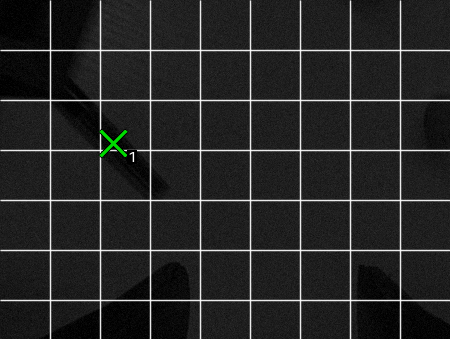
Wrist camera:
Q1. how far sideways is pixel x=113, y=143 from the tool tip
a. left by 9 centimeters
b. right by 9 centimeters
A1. a

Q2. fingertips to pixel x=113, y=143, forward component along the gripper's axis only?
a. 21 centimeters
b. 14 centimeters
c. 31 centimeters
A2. b

